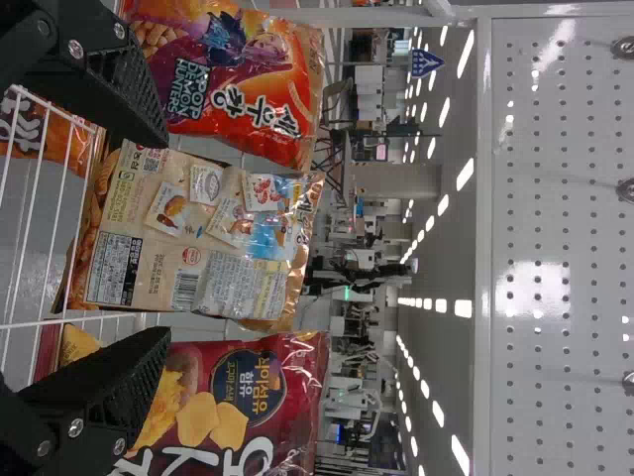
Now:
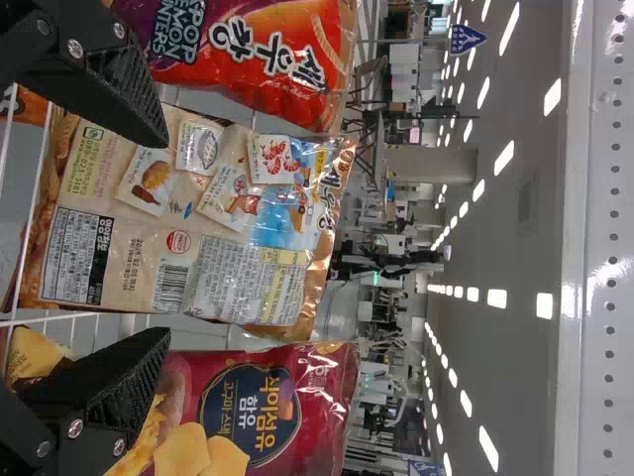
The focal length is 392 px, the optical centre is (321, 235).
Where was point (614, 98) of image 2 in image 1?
[508, 145]
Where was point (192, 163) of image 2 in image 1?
[201, 196]
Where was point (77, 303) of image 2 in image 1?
[114, 305]
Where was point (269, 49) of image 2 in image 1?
[256, 108]
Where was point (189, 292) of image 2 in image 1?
[199, 294]
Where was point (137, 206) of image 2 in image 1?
[160, 229]
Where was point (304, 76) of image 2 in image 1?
[283, 127]
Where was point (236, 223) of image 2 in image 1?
[235, 241]
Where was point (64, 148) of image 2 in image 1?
[104, 187]
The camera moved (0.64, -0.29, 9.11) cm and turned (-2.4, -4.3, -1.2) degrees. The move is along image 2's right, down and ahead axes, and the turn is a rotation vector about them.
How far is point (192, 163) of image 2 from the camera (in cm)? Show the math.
In image 1: (201, 196)
Lens distortion: small
Corrected for the turn = (201, 196) rotated by (2.4, 4.3, 1.2) degrees = (233, 178)
Shift in x = 233 - 192 = 41 px
Pixels from centre = 233 - 321 = -88 px
Depth = (focal length * move right - pixels from centre * move ahead) / shift = (392 * 0.64 - (-88) * 9.11) / 41 = (250.88 - (-801.68)) / 41 = 1052.56 / 41 = 25.7 cm
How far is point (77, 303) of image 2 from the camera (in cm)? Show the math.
In image 1: (114, 305)
Lens distortion: small
Corrected for the turn = (114, 305) rotated by (2.4, 4.3, 1.2) degrees = (150, 282)
Shift in x = 150 - 77 = 73 px
Pixels from centre = 150 - 321 = -171 px
Depth = (focal length * move right - pixels from centre * move ahead) / shift = (392 * 0.64 - (-171) * 9.11) / 73 = (250.88 - (-1557.81)) / 73 = 1808.69 / 73 = 24.8 cm
